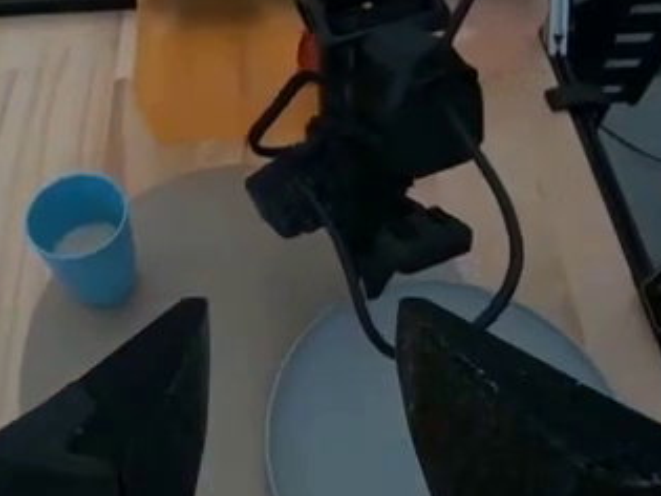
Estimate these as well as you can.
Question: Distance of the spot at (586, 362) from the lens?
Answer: Roughly 0.555 metres

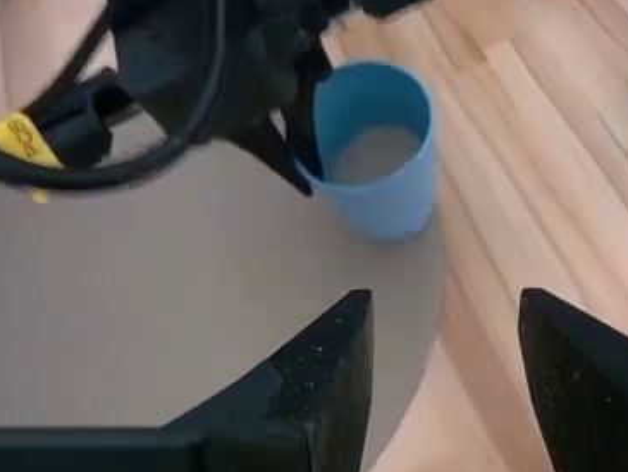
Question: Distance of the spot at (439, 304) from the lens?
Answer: Roughly 0.343 metres

